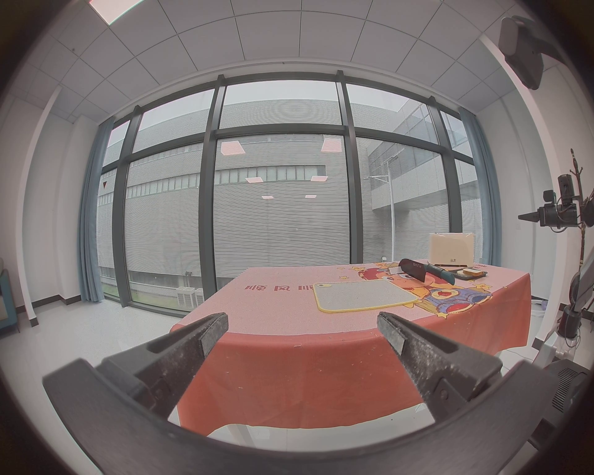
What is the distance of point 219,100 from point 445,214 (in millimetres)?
3149

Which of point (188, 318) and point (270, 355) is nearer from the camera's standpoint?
point (270, 355)

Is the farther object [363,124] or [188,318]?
[363,124]

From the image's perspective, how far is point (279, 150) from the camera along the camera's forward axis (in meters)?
1.57

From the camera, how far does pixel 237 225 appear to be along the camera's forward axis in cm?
159.2

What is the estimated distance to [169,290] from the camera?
158.5 centimetres

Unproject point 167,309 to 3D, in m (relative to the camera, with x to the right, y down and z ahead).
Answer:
(-1.634, 0.927, 1.606)

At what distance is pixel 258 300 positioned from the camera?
40.8 centimetres

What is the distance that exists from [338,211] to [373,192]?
0.44 meters

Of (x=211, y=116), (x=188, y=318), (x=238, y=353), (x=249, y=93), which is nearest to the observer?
(x=238, y=353)

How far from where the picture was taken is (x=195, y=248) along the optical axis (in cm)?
156.3

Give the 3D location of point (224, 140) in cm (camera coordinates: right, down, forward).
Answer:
(-80.0, -106.6, 154.8)

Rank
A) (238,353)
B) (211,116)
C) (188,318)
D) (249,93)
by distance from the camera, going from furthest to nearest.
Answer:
(249,93) > (211,116) > (188,318) > (238,353)

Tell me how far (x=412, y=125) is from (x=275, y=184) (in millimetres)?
1944

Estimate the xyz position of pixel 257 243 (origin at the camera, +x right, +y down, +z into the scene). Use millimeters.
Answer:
(-392, 75, 1603)

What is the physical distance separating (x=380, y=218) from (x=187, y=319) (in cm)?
175.1

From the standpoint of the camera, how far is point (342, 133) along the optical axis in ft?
4.99

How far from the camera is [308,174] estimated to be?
1.59 m

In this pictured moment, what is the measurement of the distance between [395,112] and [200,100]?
247.6cm

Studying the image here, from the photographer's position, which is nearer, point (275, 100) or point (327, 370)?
point (327, 370)

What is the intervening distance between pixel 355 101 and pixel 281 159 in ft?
3.91

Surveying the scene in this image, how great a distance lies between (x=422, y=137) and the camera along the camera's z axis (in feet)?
5.16

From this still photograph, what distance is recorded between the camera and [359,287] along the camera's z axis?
18.47 inches
